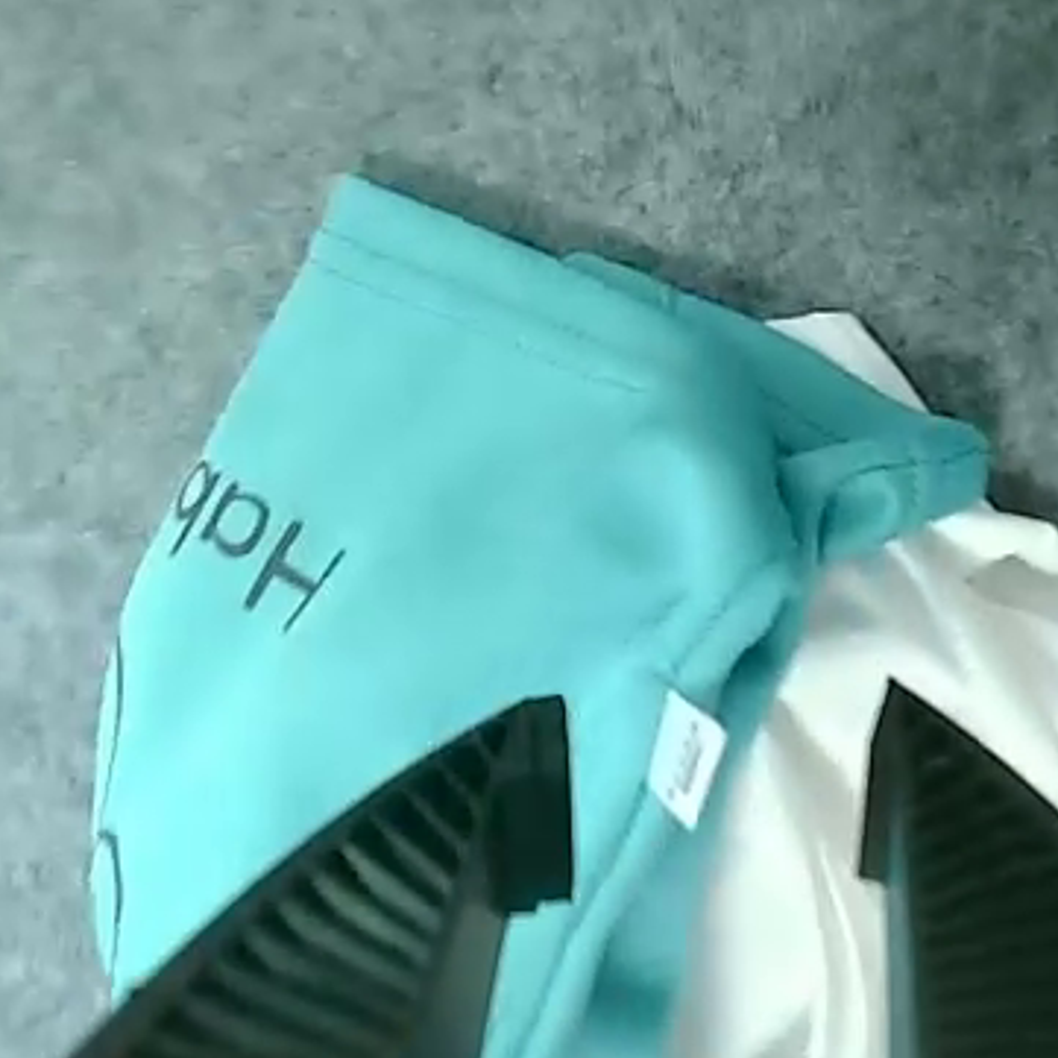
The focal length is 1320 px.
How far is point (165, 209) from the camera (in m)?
0.270
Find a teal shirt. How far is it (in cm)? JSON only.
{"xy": [505, 476], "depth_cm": 22.2}
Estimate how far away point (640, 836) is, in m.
0.182
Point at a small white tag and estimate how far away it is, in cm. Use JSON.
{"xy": [687, 757], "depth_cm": 17.6}
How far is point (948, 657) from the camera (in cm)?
20.2
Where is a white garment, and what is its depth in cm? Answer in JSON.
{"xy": [965, 611], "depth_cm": 20.8}
